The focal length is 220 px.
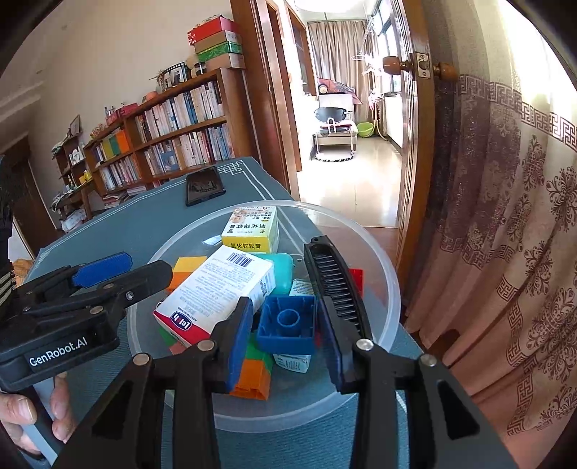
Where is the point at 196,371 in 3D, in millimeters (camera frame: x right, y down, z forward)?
(-29, 42, 62)

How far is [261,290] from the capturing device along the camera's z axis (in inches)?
5.49

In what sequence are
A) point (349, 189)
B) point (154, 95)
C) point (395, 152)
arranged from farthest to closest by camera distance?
1. point (395, 152)
2. point (349, 189)
3. point (154, 95)

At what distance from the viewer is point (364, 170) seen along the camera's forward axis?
7.901 feet

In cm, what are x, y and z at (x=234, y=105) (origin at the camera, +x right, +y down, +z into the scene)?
(-25.0, -70.7, 92.7)

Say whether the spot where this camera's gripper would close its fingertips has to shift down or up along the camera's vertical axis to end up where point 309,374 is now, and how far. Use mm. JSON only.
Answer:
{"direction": "down", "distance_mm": 53}

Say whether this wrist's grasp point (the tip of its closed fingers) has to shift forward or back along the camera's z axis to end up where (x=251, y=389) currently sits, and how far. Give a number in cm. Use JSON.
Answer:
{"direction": "back", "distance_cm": 2.2}

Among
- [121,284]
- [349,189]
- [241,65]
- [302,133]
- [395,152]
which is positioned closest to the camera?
[121,284]

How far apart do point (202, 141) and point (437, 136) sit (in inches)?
45.07

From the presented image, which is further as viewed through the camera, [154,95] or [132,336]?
[154,95]

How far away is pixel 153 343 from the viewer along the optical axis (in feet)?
0.465

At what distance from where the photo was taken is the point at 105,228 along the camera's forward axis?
1.253 feet

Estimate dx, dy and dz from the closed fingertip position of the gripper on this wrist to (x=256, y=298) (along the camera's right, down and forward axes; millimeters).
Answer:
(-19, -4, 6)

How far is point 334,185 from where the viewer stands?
7.038 feet

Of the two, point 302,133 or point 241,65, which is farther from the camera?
point 302,133

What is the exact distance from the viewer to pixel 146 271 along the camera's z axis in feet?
0.377

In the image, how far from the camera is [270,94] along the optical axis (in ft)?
3.285

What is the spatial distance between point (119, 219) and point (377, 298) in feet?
1.689

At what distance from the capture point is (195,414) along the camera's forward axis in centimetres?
4.5

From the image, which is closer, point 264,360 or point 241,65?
point 264,360

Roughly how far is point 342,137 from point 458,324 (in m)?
2.921

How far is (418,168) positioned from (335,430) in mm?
506

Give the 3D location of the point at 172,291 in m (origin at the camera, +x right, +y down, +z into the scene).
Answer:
(-0.092, 0.037, 0.164)

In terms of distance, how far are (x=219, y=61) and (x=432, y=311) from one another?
141.1 cm

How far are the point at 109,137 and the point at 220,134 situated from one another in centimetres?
113.3

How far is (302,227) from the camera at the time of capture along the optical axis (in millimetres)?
237

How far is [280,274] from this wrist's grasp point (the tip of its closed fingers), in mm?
44
